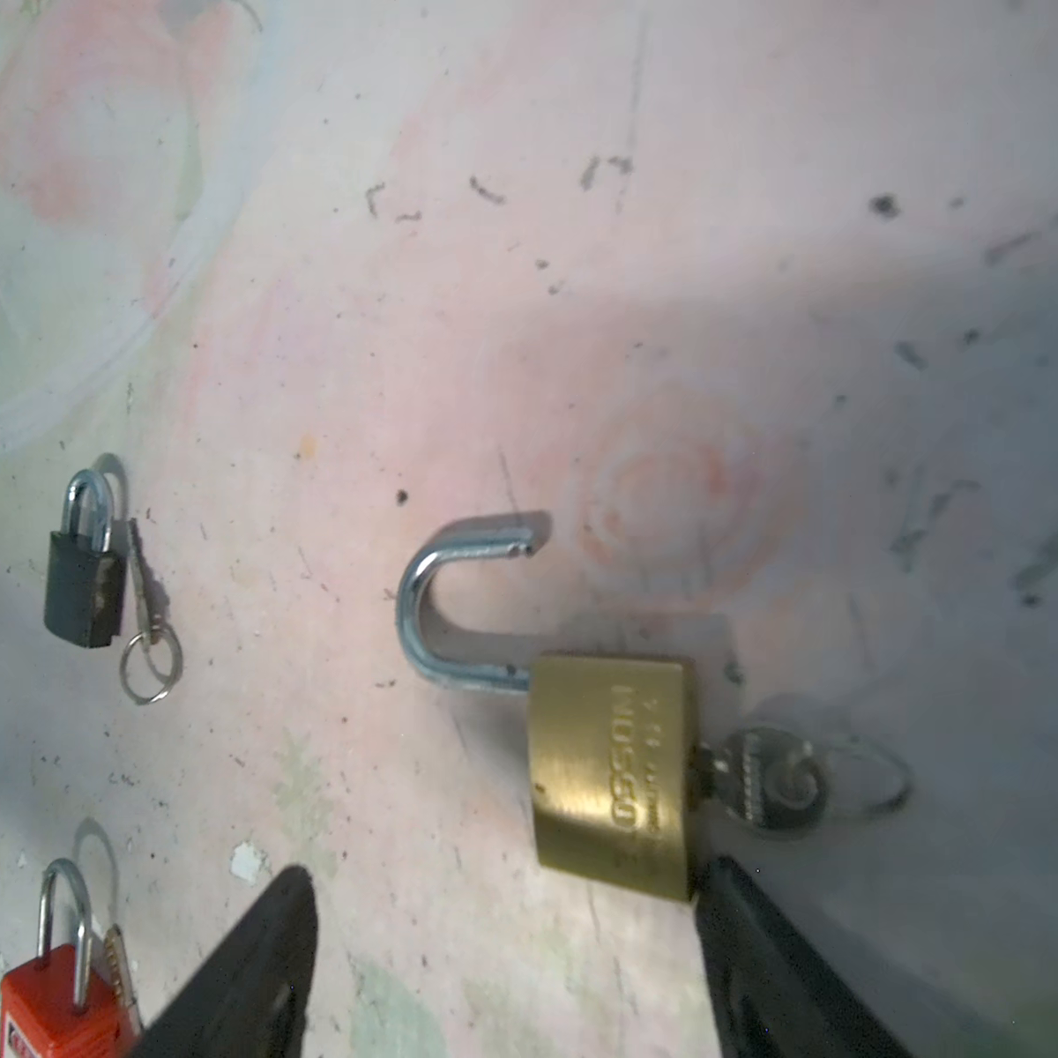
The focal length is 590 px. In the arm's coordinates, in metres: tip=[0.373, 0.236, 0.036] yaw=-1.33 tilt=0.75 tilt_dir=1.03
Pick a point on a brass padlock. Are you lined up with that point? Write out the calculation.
Brass padlock: pixel (608, 770)
Going straight down, the gripper lands at: (528, 865)
Error right in the image: about 0.016 m
Error up in the image: about 0.019 m
Image right, in the arm's axes = (cos(yaw), sin(yaw)) = (cos(-1.33), sin(-1.33)) = (0.238, -0.971)
Image up, in the arm's axes = (-sin(yaw), cos(yaw)) = (0.971, 0.238)
Move = error right * image right + error up * image up = 0.016 * (0.238, -0.971) + 0.019 * (0.971, 0.238) = (0.022, -0.011) m
New position = tip + move = (0.373, 0.236) + (0.022, -0.011) = (0.395, 0.225) m
Length of the move = sqrt(0.022^2 + (-0.011)^2) = 0.025 m
Lined up (within 0.02 m)? 0.025 >= 0.02, so no
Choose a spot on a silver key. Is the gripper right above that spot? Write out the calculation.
Silver key: pixel (770, 784)
Going straight down, the gripper lands at: (528, 865)
Error right in the image: about 0.038 m
Error up in the image: about 0.017 m
Image right, in the arm's axes = (cos(yaw), sin(yaw)) = (cos(-1.33), sin(-1.33)) = (0.238, -0.971)
Image up, in the arm's axes = (-sin(yaw), cos(yaw)) = (0.971, 0.238)
Move = error right * image right + error up * image up = 0.038 * (0.238, -0.971) + 0.017 * (0.971, 0.238) = (0.026, -0.033) m
New position = tip + move = (0.373, 0.236) + (0.026, -0.033) = (0.399, 0.203) m
Length of the move = sqrt(0.026^2 + (-0.033)^2) = 0.042 m
Lined up (within 0.02 m)? 0.042 >= 0.02, so no
